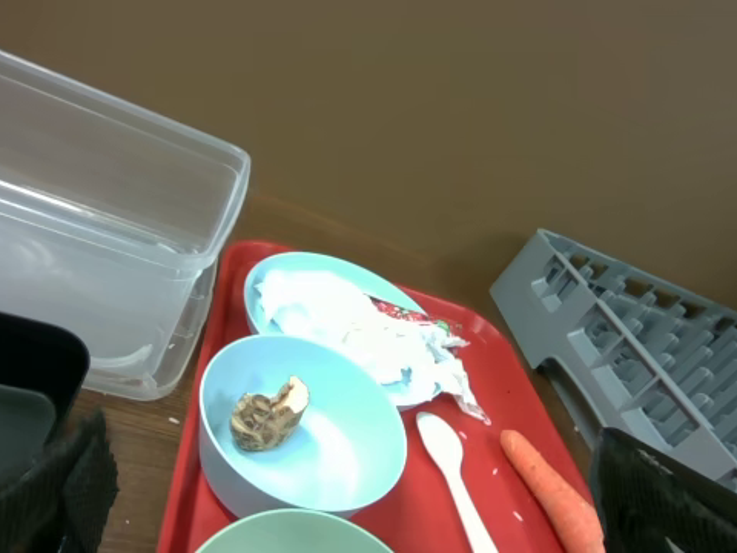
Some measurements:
Question: Does pixel 416,215 sit beyond the 400 mm mark from the camera?
A) No B) Yes
Answer: B) Yes

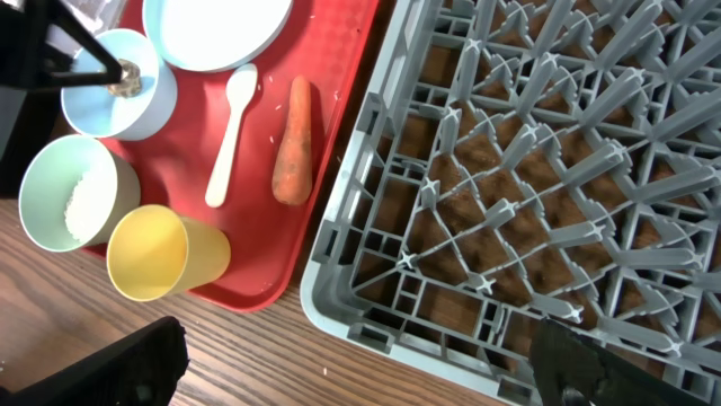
Question: Does pixel 622,35 sit beyond the 100 mm mark from the camera?
A) No B) Yes
Answer: B) Yes

